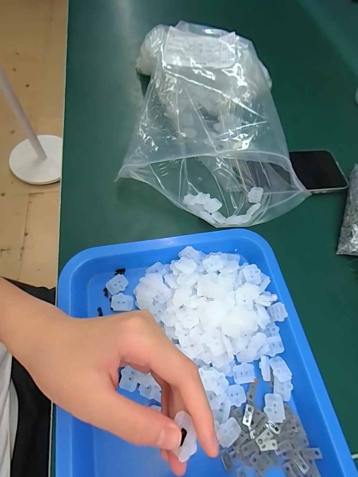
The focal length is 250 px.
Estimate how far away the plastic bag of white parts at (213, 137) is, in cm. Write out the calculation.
Endpoints: (214, 28), (214, 226)
True size ~ 26.7 cm
Apparent size = 226 - 28 = 198 px
Depth = focal length * true size / apparent size = 250 * 26.7 / 198 = 33.7 cm
